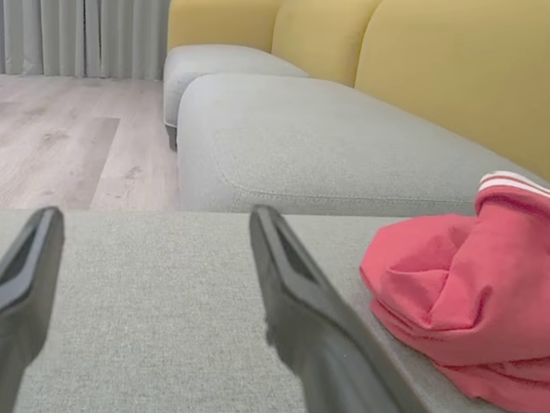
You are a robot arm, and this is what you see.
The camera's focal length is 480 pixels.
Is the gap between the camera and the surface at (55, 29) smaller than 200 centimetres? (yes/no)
No

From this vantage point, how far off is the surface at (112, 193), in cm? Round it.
143 centimetres

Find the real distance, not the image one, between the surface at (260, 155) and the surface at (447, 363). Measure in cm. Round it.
53 centimetres

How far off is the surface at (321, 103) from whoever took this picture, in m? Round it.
1.18 metres

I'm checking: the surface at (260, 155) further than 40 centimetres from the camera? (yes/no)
Yes

